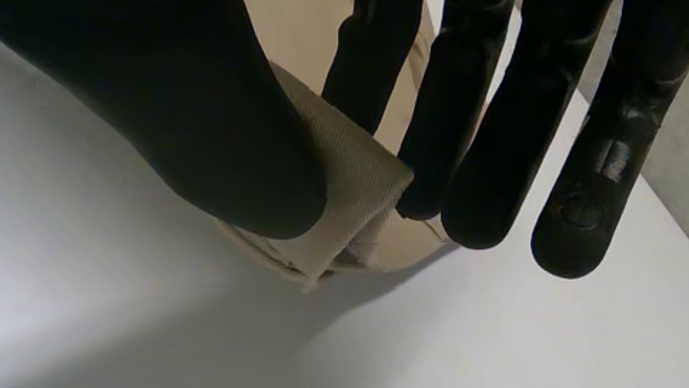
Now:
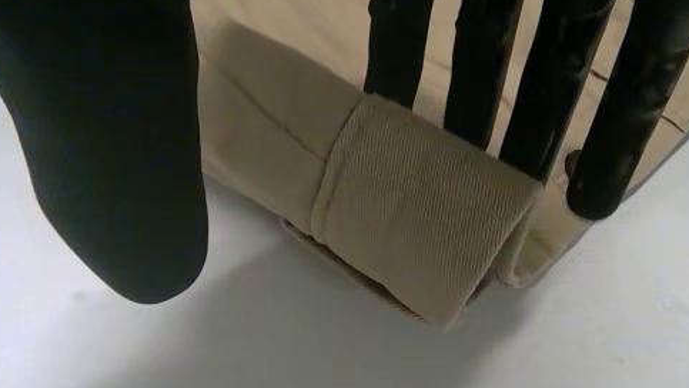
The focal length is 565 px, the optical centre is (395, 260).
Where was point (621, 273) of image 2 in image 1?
[342, 365]
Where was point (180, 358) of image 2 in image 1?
out of view
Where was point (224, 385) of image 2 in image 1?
out of view
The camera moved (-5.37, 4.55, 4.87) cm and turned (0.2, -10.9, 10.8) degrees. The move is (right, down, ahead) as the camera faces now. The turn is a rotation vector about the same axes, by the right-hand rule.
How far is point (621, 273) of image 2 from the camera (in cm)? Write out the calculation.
Same point in image 1: (342, 365)
Lens distortion: small
Without the rotation = (342, 365) rotated by (-0.2, 10.9, -10.8) degrees = (470, 365)
Disparity in x = 470 - 621 = -151 px
Pixels from centre = 470 - 395 = 75 px
Depth = (focal length · move right - pixels from centre · move ahead) / disparity = (565 · (-5.37) - 75 · 4.87) / (-151) = (-3034.05 - 365.25) / (-151) = -3399.3 / (-151) = 22.5 cm
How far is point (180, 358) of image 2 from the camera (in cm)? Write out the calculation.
Same point in image 1: out of view, so can't triangulate
Estimated depth ≈ 13.9 cm
